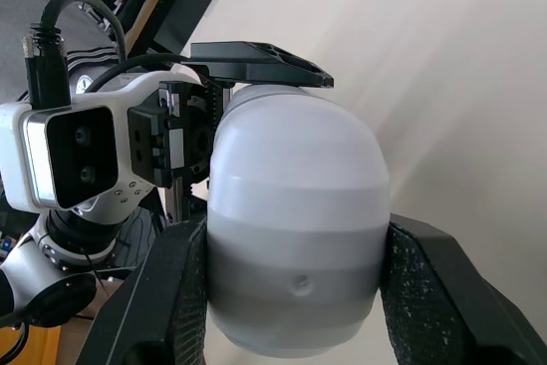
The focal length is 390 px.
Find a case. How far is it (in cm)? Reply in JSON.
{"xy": [297, 226], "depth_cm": 7.8}
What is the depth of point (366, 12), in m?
0.311
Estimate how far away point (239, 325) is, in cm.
8.6
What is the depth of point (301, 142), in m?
0.082
